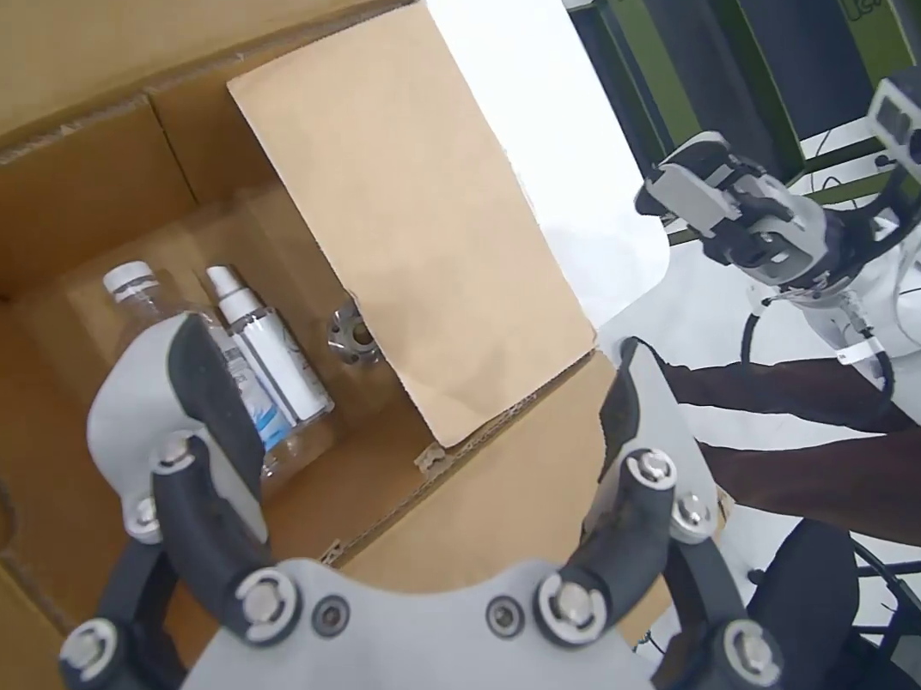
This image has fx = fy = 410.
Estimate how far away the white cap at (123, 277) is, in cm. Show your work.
True size ≈ 3.4 cm
Opposite edges: (104, 284), (151, 268)
Size in pixels = √((151 − 104)² + (284 − 268)²) = 50 px
Distance = focal length × true size ÷ size in pixels = 410 × 3.4 ÷ 50 = 27.9 cm
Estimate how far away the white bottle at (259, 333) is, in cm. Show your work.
True size ≈ 14.0 cm
Opposite edges: (216, 266), (314, 418)
Size in pixels = √((314 − 216)² + (418 − 266)²) = 181 px
Distance = focal length × true size ÷ size in pixels = 410 × 14.0 ÷ 181 = 31.7 cm
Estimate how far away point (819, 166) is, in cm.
81.7
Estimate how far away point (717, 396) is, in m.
1.061
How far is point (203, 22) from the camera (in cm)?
17.9
